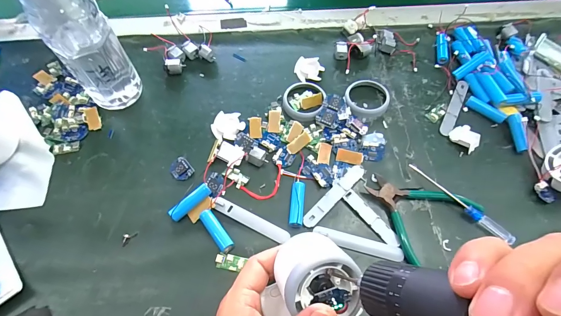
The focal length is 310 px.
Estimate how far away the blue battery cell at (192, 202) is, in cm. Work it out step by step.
Edge pixels: (171, 218), (208, 187)
True size ≈ 5.3 cm
Size in pixels = sqrt((208 - 171)^2 + (218 - 187)^2) = 48 px
Depth = focal length * true size / size in pixels = 310 * 5.3 / 48 = 34.2 cm
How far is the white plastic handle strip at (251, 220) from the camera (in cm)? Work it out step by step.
Edge pixels: (214, 201), (287, 240)
True size ≈ 9.0 cm
Size in pixels = sqrt((287 - 214)^2 + (240 - 201)^2) = 83 px
Depth = focal length * true size / size in pixels = 310 * 9.0 / 83 = 33.6 cm
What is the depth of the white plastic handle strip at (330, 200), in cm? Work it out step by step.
Edge pixels: (361, 166), (304, 225)
True size ≈ 9.3 cm
Size in pixels = sqrt((361 - 304)^2 + (225 - 166)^2) = 82 px
Depth = focal length * true size / size in pixels = 310 * 9.3 / 82 = 35.2 cm
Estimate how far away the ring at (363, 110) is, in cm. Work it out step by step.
Edge pixels: (344, 99), (390, 99)
True size ≈ 6.1 cm
Size in pixels = 390 - 344 = 46 px
Depth = focal length * true size / size in pixels = 310 * 6.1 / 46 = 41.1 cm
